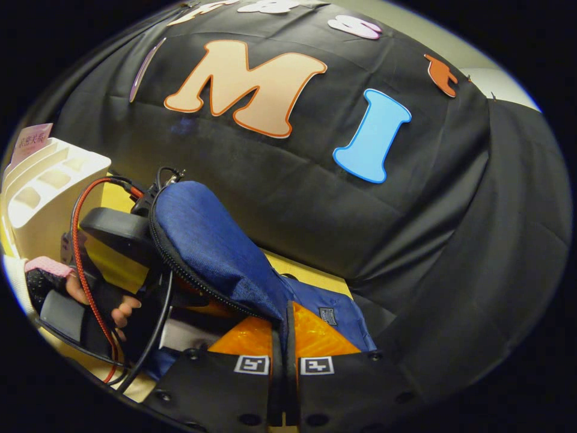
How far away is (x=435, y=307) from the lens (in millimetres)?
431

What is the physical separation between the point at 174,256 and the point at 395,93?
2.215 feet

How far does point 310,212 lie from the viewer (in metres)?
0.533

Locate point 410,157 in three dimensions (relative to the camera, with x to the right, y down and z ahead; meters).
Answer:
(0.359, -0.199, 0.470)

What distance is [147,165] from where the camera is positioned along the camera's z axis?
0.479 metres

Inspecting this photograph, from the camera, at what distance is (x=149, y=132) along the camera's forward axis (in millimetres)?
426

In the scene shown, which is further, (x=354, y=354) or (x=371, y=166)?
(x=371, y=166)

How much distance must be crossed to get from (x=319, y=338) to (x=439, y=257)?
677 mm

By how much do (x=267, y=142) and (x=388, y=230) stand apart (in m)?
0.452

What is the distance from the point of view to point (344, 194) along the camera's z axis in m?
0.509

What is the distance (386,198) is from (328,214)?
0.183m

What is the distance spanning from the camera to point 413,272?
1.828ft

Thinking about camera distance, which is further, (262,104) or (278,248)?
(278,248)

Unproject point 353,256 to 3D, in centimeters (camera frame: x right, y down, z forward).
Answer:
(21.1, 14.6, 59.2)

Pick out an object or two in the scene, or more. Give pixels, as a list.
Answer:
- blue schoolbag (213, 246)
- white slotted bookshelf (48, 195)

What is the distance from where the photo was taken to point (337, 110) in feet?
1.396

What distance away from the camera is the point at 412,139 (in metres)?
0.453

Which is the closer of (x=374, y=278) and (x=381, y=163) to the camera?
(x=381, y=163)
